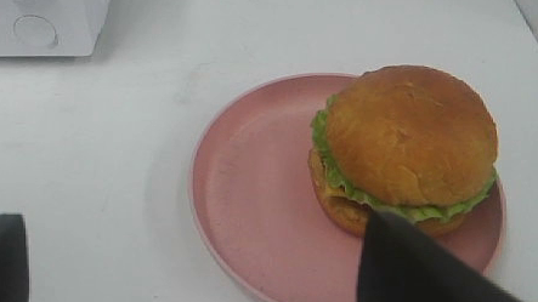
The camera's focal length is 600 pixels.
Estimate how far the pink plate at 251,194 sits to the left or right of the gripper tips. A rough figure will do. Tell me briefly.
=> 0.05 m to the right, more or less.
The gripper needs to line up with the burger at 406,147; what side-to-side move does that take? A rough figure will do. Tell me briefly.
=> Roughly 0.13 m to the right for the burger at 406,147.
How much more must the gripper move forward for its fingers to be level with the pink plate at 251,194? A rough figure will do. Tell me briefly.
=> 0.28 m.
